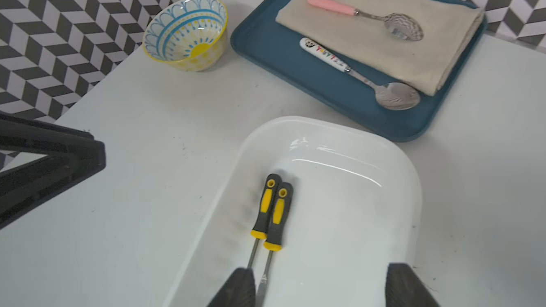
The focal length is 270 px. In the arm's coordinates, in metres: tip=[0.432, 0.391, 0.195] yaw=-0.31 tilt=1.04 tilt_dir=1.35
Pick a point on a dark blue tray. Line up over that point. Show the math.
Dark blue tray: at (273, 49)
Spot straight below the gripper: (335, 295)
Offset right in the image: about -0.070 m
Offset up in the image: about 0.291 m
Image right, in the arm's axes = (cos(yaw), sin(yaw)) = (cos(-0.31), sin(-0.31)) = (0.952, -0.305)
Image up, in the arm's axes = (-sin(yaw), cos(yaw)) = (0.305, 0.952)
Move = offset right * image right + offset up * image up = -0.070 * (0.952, -0.305) + 0.291 * (0.305, 0.952) = (0.022, 0.298) m
Goal = tip + move = (0.432, 0.391) + (0.022, 0.298) = (0.454, 0.689) m
Length of the move = sqrt(0.022^2 + 0.298^2) = 0.299 m
Lined up before the move (within 0.02 m)? 0.299 >= 0.02, so no
